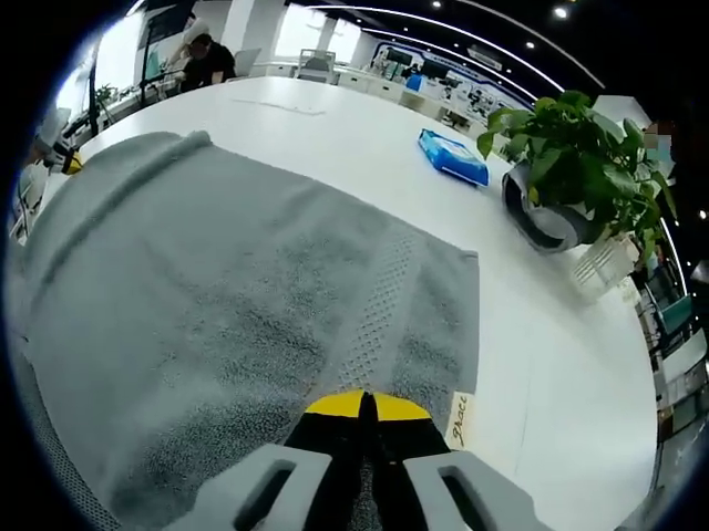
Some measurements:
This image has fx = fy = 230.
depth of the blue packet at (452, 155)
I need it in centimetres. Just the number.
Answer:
33.2
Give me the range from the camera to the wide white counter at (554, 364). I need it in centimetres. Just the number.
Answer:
16.7
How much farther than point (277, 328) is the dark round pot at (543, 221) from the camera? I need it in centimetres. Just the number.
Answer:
15.8
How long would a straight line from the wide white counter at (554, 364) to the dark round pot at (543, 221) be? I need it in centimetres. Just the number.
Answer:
23.5
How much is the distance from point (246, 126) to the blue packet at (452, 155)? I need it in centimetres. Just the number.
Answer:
35.1
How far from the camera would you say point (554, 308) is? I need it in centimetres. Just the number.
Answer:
22.2
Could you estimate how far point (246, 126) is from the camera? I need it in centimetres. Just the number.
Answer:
29.1
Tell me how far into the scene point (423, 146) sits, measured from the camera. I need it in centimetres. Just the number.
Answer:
39.1
